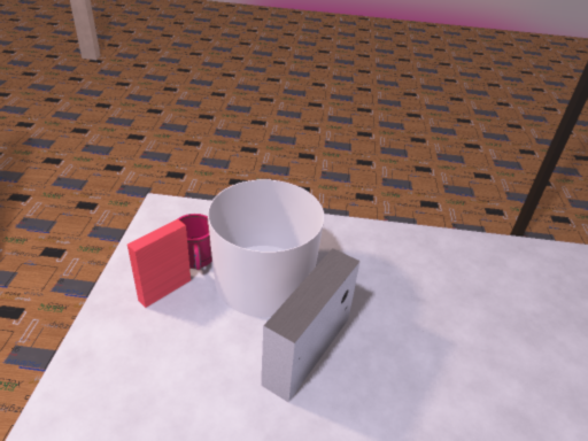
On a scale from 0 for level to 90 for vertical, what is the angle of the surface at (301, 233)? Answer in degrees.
88 degrees.
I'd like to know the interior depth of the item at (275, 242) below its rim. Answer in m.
0.154 metres.
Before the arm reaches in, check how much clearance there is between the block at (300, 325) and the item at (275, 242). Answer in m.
0.028 metres.
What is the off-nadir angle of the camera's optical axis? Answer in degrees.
51 degrees.
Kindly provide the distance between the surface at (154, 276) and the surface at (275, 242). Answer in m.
0.253 metres.
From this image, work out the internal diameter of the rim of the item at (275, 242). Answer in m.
0.189 metres.
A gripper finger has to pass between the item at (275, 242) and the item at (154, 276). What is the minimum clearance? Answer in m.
0.038 metres.
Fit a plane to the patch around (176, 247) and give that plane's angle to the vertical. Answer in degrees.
0 degrees.
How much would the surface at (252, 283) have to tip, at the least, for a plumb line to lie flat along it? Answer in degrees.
2 degrees.
